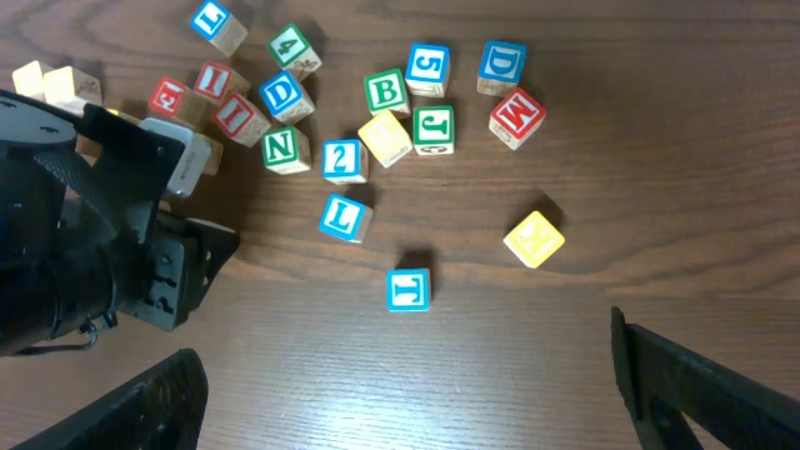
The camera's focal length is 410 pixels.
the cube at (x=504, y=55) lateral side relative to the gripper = Right
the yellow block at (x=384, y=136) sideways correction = Left by 1 cm
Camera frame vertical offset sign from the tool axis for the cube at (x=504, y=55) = Up
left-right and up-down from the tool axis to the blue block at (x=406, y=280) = Right by 1 cm / down by 9 cm
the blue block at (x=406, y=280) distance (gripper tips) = 21 cm
